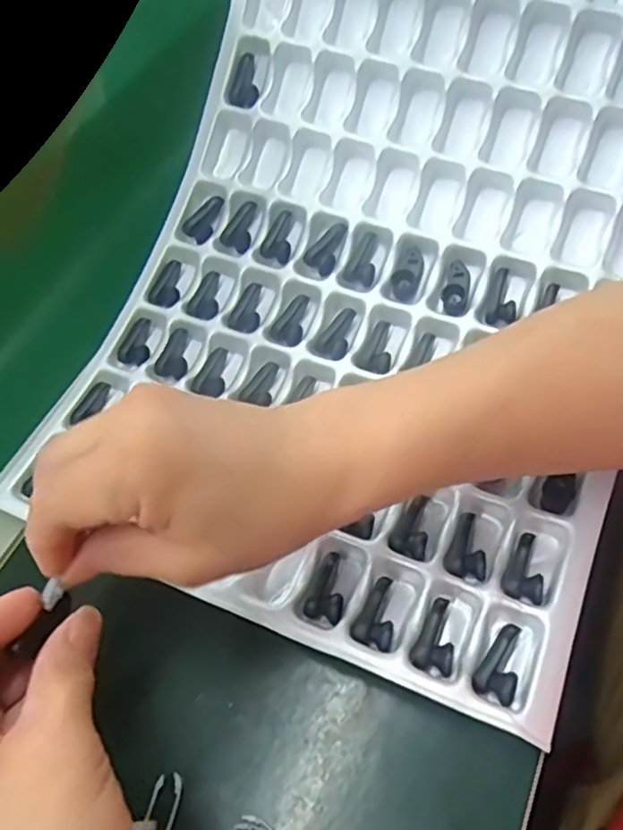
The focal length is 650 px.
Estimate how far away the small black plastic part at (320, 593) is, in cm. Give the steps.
Endpoints: (339, 554), (316, 621)
Actual size ~ 3.7 cm
Size in the image = sqrt((339 - 316)**2 + (621 - 554)**2) = 71 px
Depth = focal length * actual size / size in the image = 650 * 3.7 / 71 = 33.9 cm
